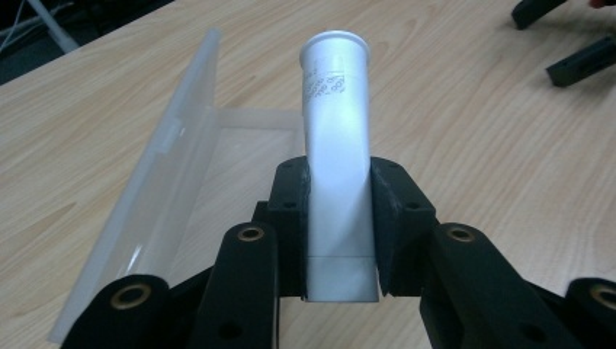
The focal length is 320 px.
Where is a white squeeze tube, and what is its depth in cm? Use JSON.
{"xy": [340, 278], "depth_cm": 8.6}
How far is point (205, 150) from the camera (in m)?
0.24
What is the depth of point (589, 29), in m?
0.29
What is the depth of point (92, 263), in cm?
10.7
